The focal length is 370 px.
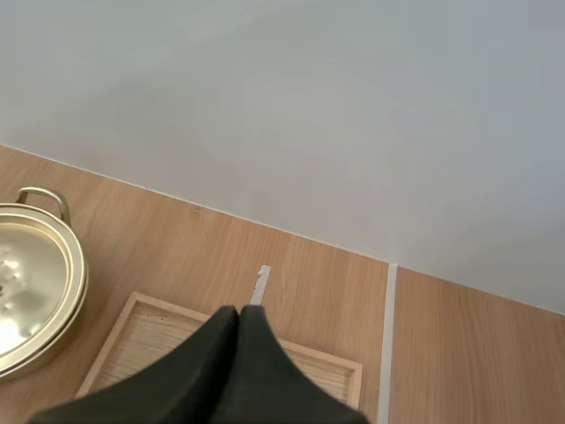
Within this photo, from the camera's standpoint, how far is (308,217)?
472 millimetres

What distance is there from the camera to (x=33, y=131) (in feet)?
1.545

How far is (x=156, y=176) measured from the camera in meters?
0.482

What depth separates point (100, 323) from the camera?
397 mm

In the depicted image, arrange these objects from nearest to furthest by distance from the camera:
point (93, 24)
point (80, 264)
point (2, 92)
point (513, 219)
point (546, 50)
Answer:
1. point (546, 50)
2. point (93, 24)
3. point (80, 264)
4. point (513, 219)
5. point (2, 92)

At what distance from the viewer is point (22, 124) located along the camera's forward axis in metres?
0.465

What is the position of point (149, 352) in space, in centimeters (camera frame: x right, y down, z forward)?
(-13.7, 14.5, 38.0)

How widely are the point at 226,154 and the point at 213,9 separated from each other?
0.519ft

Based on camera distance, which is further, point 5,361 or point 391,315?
point 391,315

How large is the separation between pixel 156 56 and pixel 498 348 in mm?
507

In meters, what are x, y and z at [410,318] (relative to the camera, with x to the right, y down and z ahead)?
(0.160, 0.133, 0.462)

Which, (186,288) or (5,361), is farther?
(186,288)

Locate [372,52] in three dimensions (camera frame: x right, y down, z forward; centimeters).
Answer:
(6.9, -12.2, 28.8)

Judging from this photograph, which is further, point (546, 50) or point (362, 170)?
point (362, 170)

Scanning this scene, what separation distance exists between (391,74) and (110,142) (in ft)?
1.090

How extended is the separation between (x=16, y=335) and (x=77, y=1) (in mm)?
286

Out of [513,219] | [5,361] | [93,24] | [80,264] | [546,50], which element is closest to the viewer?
[546,50]

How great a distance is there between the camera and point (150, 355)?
1.244ft

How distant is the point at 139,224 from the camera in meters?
0.476

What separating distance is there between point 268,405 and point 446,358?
452 mm

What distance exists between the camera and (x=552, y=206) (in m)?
0.365

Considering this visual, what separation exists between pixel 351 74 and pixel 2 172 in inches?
18.22

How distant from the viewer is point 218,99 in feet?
1.181
